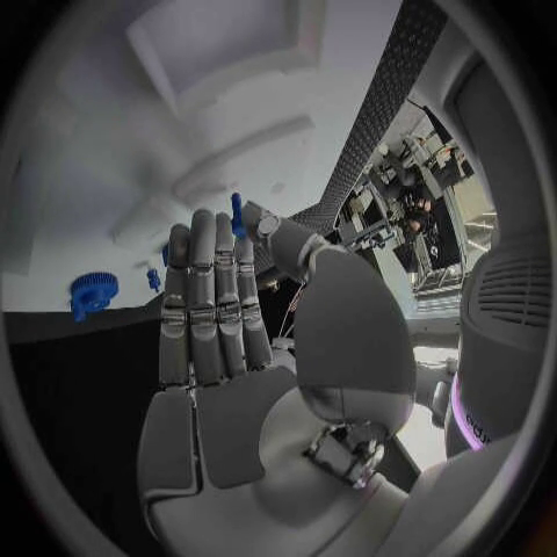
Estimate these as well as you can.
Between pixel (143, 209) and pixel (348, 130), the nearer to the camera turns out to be pixel (143, 209).
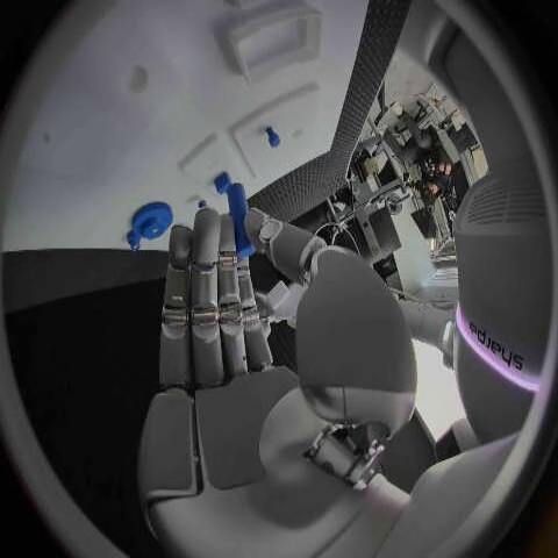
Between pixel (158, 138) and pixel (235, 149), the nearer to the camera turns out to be pixel (158, 138).
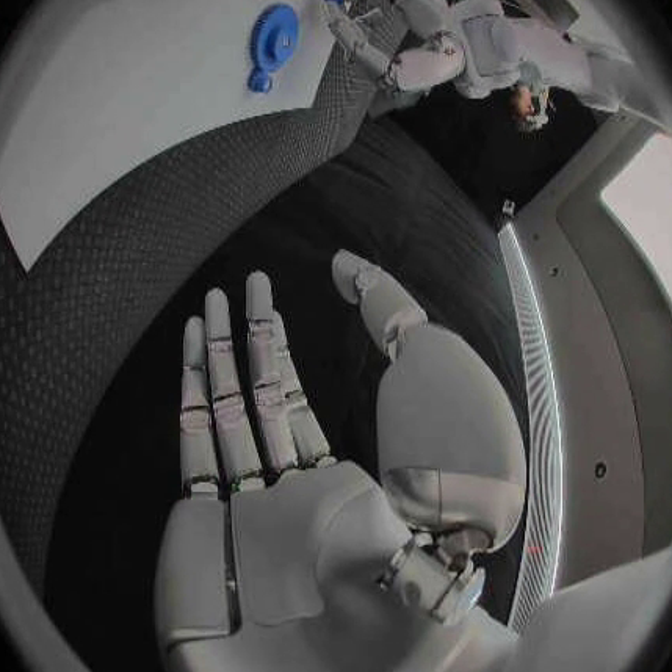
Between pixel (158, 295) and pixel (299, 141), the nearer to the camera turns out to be pixel (158, 295).
